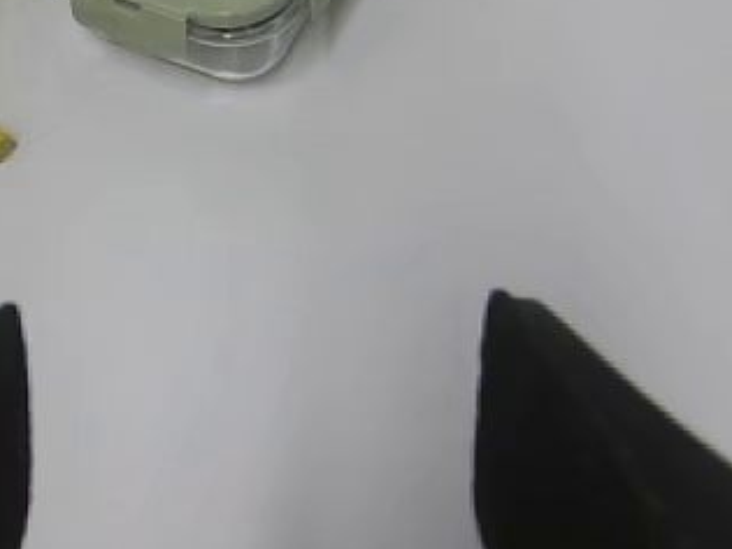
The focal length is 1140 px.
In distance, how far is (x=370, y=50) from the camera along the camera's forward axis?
1.414ft

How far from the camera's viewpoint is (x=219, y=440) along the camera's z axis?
0.356 m

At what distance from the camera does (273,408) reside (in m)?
0.361

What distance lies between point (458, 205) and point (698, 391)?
0.095m

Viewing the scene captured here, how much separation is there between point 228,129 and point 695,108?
16.9 centimetres

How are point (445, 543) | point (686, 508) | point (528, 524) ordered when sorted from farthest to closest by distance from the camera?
point (445, 543), point (528, 524), point (686, 508)

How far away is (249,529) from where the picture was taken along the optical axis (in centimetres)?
34.4

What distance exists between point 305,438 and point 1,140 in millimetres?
152

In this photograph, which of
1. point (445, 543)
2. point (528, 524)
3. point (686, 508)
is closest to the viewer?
point (686, 508)

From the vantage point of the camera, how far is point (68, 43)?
1.409 feet

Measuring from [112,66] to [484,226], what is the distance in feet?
0.503

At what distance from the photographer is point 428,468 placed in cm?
35.4

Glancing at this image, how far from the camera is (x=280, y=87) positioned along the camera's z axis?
422mm

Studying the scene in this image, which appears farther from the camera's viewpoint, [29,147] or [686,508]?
[29,147]

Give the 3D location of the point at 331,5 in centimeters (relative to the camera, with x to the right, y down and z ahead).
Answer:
(-1.3, -10.5, 44.0)

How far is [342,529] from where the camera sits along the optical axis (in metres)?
0.345

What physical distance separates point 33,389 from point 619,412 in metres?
0.293

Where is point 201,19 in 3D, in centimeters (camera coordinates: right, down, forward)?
(-5.4, -8.3, 36.5)

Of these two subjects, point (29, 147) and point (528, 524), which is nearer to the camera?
point (528, 524)

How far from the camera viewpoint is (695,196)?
40.2cm

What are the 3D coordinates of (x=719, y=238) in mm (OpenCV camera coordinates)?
(117, -13, 395)

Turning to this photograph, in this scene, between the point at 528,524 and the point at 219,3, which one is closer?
the point at 528,524
